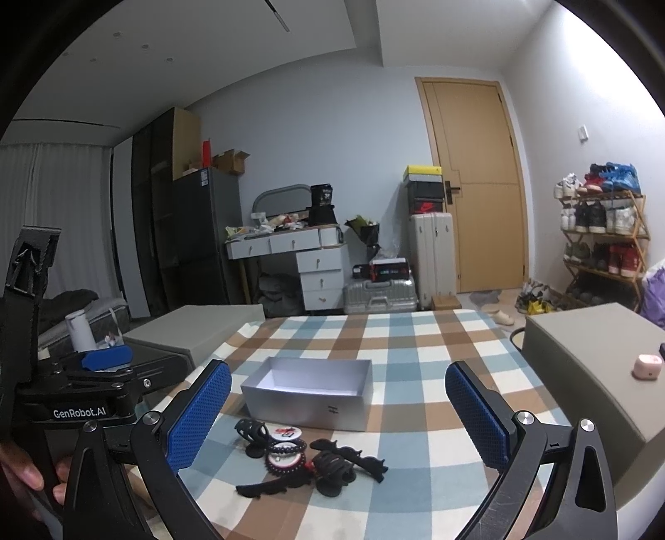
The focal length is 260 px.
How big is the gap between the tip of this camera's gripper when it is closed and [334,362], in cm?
27.6

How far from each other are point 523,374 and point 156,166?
310.1 cm

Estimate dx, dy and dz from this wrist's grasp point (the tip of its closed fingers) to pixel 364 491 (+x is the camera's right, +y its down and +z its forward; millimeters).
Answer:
(25, 182, 81)

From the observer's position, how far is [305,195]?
2.159 metres

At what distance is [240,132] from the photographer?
85.19 inches

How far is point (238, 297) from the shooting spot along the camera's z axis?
2192 millimetres

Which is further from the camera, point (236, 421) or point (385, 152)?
point (385, 152)

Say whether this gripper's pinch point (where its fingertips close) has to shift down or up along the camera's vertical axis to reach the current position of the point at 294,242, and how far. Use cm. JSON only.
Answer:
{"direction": "up", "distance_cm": 37.3}

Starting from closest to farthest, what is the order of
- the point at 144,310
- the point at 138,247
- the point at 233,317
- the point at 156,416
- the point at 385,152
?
the point at 156,416, the point at 233,317, the point at 385,152, the point at 138,247, the point at 144,310

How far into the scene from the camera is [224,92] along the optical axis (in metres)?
2.040

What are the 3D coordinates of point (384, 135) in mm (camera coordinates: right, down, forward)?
(397, -1365, 1976)

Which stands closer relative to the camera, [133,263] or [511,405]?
[511,405]

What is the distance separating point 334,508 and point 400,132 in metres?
2.447

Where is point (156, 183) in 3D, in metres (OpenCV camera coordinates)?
(-1.899, -1.084, 1.989)

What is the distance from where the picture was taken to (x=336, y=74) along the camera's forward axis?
186.8 centimetres

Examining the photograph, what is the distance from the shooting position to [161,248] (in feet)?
7.088

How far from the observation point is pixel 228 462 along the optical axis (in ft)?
0.832

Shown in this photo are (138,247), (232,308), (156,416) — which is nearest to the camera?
(156,416)

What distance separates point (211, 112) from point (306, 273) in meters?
2.243

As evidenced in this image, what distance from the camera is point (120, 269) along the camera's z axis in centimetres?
231.6

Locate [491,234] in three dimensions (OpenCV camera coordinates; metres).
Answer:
(1.397, -0.497, 2.031)

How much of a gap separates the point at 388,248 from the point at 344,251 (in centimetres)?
34.2

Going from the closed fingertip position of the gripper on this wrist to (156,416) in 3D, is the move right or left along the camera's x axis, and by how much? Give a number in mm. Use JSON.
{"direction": "left", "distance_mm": 64}

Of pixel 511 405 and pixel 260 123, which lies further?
pixel 260 123

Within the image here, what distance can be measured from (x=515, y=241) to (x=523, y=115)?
126.5 centimetres

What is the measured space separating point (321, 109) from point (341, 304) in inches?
71.50

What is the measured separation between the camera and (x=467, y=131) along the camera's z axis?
182.3 centimetres
